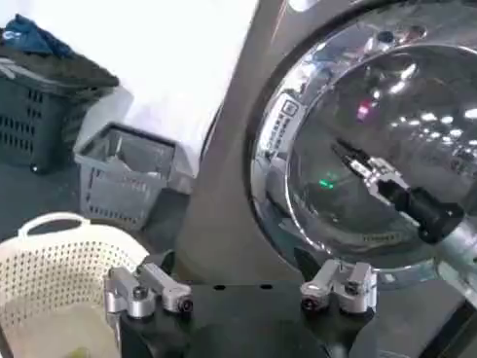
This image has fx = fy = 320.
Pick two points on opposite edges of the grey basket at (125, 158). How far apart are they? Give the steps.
Actual span ≈ 24.2 cm
Edge pixels: (76, 161), (160, 189)
Span in pixels = sqrt((160 - 76)^2 + (189 - 161)^2) = 89 px
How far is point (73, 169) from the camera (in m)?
1.229
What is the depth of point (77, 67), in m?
1.035
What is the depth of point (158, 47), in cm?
116.4
